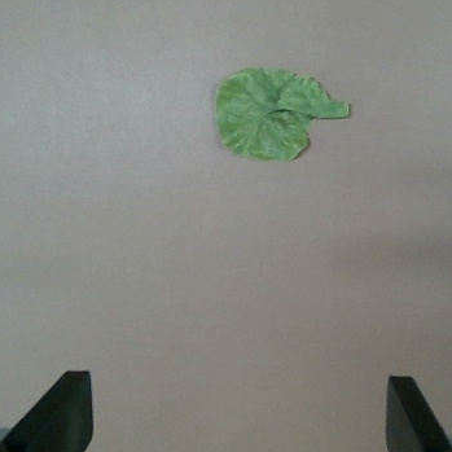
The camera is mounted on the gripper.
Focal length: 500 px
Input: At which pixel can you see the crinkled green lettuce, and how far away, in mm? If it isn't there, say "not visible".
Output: column 268, row 114, 569 mm
